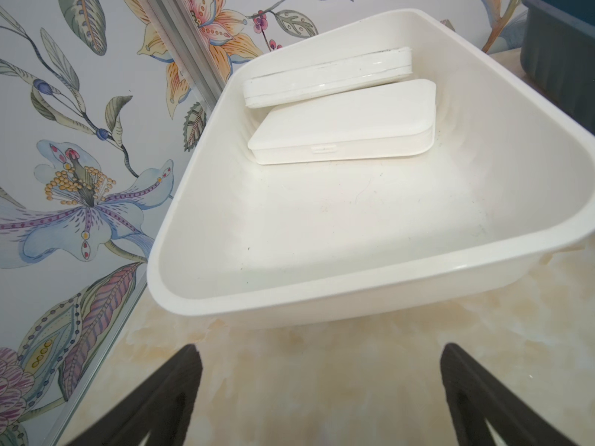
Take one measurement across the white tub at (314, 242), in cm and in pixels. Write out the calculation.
True span: about 24.1 cm
Edge pixels: (168, 210), (573, 121)
Apparent span = sqrt((573 - 168)^2 + (210 - 121)^2) = 415 px
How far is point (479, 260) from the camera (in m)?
0.097
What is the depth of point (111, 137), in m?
0.299
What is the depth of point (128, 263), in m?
0.305
